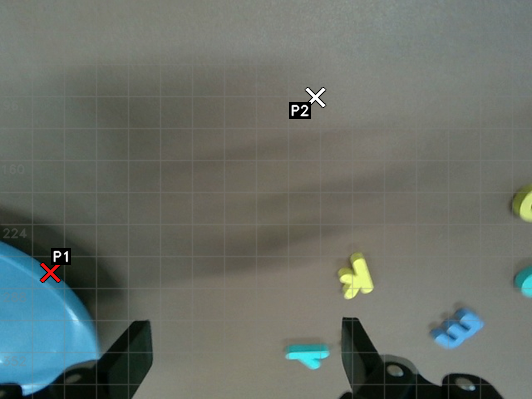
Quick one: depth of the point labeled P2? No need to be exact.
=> Estimated at 18 centimetres.
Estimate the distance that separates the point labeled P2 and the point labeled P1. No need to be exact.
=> Estimated: 20 centimetres.
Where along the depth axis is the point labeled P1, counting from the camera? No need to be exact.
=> That's 21 centimetres.
